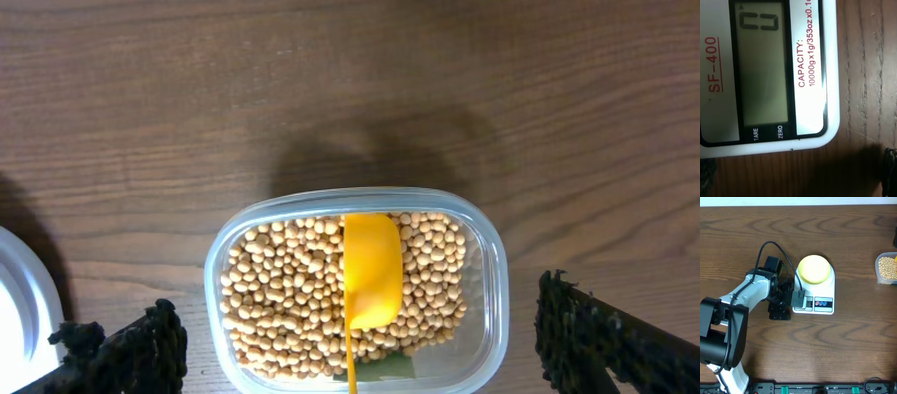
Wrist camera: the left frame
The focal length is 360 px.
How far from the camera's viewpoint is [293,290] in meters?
0.202

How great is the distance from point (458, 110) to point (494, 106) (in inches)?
0.97

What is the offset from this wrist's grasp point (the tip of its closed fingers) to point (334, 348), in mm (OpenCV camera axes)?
(-7, 55, 112)

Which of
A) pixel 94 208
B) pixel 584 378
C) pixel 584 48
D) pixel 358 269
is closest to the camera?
pixel 584 378

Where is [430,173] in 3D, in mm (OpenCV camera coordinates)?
(59, -15, 250)

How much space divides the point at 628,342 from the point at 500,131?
199mm

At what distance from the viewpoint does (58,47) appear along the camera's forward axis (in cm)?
24.7

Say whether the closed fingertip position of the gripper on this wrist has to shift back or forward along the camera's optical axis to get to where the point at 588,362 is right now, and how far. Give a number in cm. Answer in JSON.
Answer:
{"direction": "back", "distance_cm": 2.0}

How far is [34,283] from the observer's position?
0.252m

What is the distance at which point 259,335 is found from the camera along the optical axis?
200mm

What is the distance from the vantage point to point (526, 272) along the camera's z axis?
0.258 metres

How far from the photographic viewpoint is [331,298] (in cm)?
20.6

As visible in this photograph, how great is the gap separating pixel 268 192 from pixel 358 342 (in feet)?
0.391

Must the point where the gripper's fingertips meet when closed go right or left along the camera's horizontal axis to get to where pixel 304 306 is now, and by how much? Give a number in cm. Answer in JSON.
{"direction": "left", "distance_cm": 2.4}

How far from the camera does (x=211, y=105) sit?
24.9cm

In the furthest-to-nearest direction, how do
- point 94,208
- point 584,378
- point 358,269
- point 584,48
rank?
1. point 94,208
2. point 584,48
3. point 358,269
4. point 584,378

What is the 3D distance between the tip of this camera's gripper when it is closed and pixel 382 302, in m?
0.107

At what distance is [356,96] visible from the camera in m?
0.244

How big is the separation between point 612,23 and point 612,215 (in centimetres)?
12.9

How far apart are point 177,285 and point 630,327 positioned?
0.278m

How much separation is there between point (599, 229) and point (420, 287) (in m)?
0.145

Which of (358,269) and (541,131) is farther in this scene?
(541,131)

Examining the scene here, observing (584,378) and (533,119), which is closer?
(584,378)

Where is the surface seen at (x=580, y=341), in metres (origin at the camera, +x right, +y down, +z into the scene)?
(0.051, 0.032, 0.076)

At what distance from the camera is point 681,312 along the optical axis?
0.849 feet

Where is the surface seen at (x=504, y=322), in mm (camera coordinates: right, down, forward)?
(84, 68, 188)

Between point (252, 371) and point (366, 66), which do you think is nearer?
point (252, 371)
